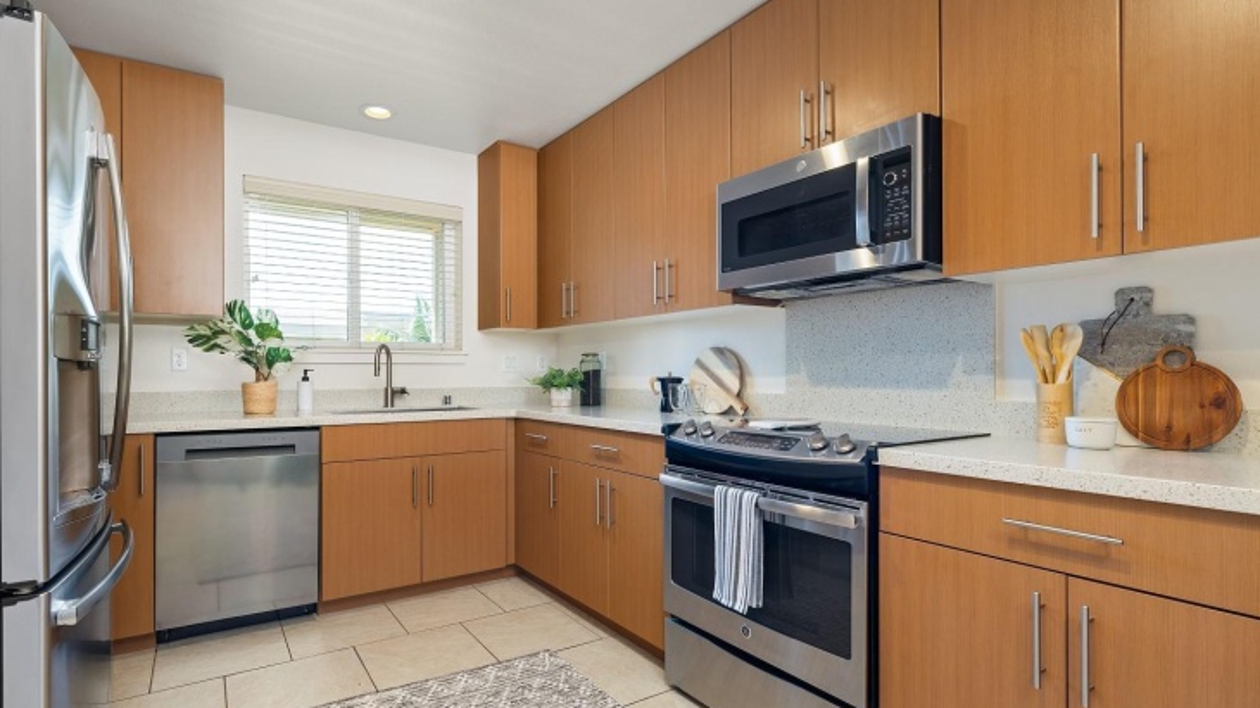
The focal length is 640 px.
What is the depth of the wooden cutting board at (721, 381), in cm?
295.7
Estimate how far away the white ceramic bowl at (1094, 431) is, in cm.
159.8
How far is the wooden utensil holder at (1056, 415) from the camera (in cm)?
175.6
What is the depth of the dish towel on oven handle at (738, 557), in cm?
195.6
